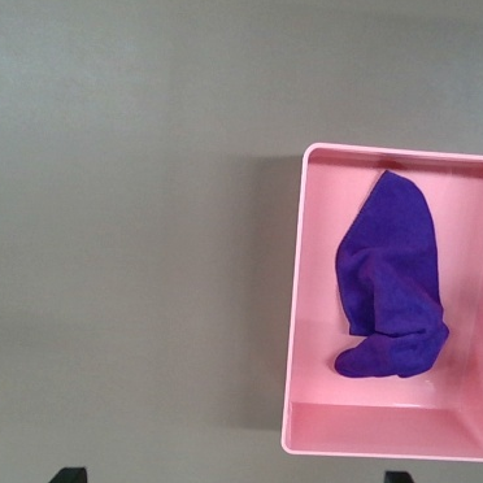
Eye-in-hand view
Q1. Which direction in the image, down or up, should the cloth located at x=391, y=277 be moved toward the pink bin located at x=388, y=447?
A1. Down

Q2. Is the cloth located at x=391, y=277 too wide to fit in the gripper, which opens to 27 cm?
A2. No

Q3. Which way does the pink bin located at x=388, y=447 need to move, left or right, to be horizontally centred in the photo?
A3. Left

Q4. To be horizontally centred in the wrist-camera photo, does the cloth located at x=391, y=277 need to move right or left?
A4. Left

